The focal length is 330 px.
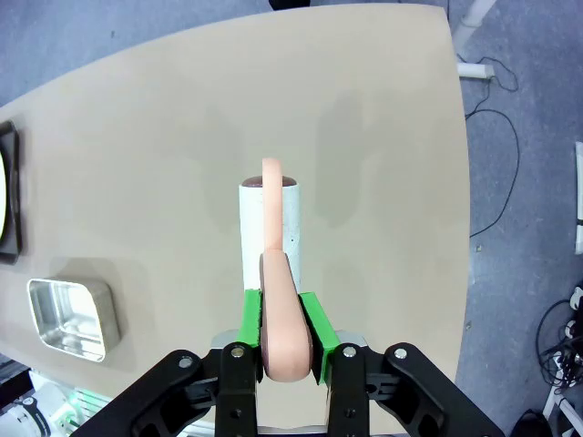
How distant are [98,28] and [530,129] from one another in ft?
7.121

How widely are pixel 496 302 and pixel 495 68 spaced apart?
0.955m

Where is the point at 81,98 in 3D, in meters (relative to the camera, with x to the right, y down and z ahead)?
(-0.351, -0.207, 0.440)

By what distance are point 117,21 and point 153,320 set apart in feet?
5.513

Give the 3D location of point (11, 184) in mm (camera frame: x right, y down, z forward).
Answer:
(-541, -75, 463)

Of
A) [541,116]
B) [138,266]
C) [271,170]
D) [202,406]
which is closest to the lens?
[202,406]

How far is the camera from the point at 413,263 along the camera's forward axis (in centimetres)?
38.1

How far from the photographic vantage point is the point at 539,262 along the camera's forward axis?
1.097m

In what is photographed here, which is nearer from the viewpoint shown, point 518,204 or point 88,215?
point 88,215

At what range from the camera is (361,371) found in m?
0.094

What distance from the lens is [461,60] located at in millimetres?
1070

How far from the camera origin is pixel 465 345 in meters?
1.194

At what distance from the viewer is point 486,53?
3.430 feet

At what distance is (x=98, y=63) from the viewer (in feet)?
1.407

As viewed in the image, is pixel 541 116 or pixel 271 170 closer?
pixel 271 170

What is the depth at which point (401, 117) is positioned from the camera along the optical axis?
367 mm

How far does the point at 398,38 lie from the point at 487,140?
966 mm

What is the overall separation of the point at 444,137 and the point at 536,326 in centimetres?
129.2

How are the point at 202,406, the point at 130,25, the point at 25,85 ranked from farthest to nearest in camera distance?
the point at 25,85 > the point at 130,25 > the point at 202,406

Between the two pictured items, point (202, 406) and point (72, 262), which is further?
point (72, 262)

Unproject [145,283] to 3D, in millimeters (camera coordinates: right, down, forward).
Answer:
(-218, 88, 447)

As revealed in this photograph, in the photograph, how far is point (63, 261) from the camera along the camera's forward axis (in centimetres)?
47.6

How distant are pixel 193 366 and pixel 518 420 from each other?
1.845 metres
